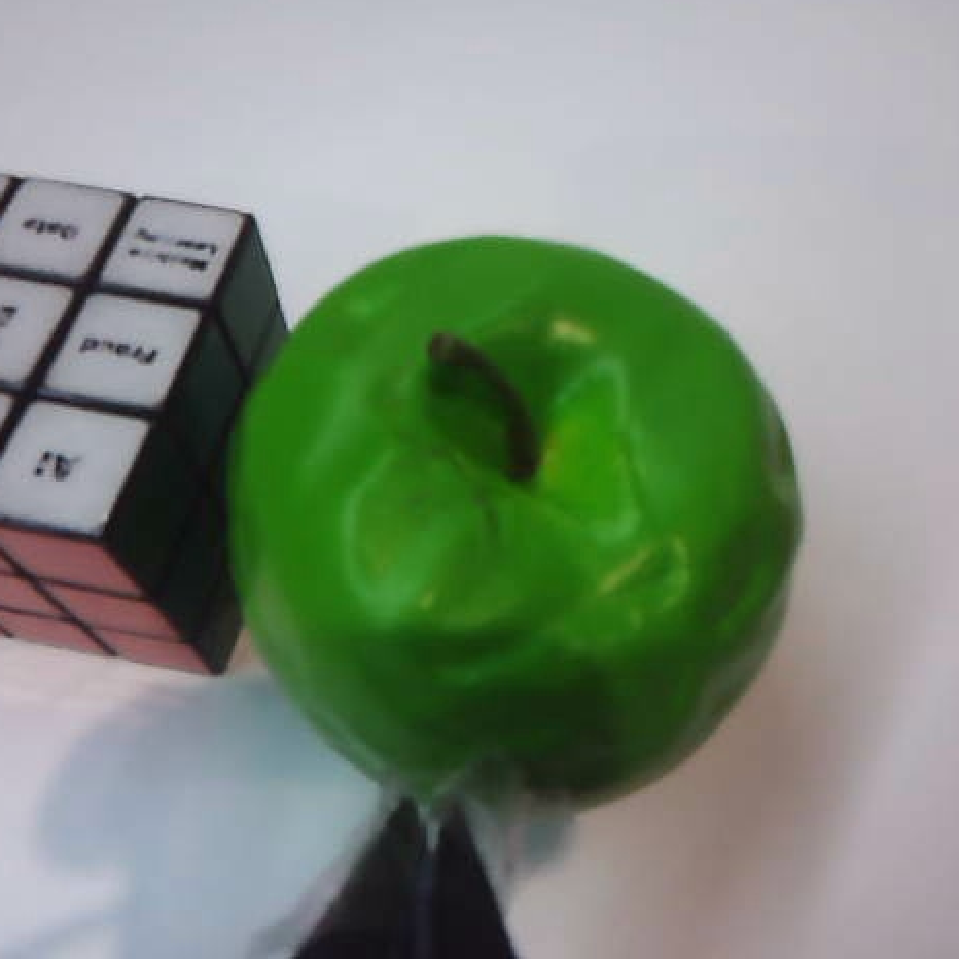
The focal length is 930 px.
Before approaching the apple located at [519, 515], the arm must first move 1 cm to the right and 2 cm up.
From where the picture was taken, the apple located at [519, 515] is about 11 cm away.
